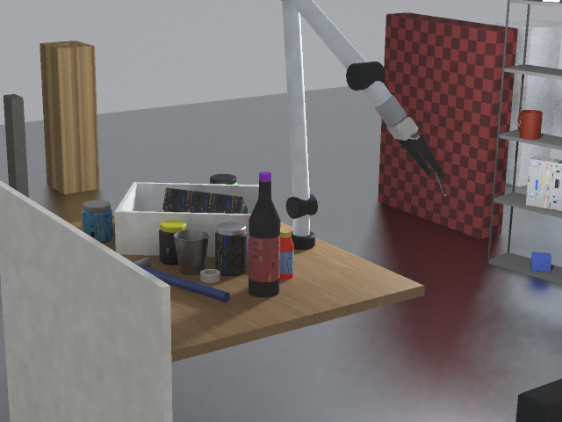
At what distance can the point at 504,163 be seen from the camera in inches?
192.63

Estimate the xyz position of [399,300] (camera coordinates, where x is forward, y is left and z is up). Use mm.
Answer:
(2580, -295, -221)

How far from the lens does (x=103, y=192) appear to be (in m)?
5.589

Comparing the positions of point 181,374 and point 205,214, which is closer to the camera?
point 205,214

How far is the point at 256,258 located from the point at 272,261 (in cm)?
3.9

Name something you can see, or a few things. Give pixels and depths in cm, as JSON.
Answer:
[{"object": "jar", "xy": [97, 220], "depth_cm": 286.6}]

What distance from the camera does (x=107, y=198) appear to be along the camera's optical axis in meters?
5.494

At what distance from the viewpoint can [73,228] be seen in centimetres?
252.3

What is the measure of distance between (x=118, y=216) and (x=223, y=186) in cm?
38.5

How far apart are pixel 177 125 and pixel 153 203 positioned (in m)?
4.237

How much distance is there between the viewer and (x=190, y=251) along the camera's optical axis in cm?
263.2

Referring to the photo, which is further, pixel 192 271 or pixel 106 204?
pixel 106 204

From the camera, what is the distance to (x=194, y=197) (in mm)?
2856

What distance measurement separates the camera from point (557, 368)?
358.4 cm

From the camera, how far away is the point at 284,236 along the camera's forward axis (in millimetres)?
2617

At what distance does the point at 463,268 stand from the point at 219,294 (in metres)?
2.260

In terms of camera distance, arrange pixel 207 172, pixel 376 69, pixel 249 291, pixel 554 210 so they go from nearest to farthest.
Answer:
pixel 376 69, pixel 249 291, pixel 554 210, pixel 207 172

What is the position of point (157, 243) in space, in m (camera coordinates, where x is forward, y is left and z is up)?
(2.794, 0.331, -0.086)
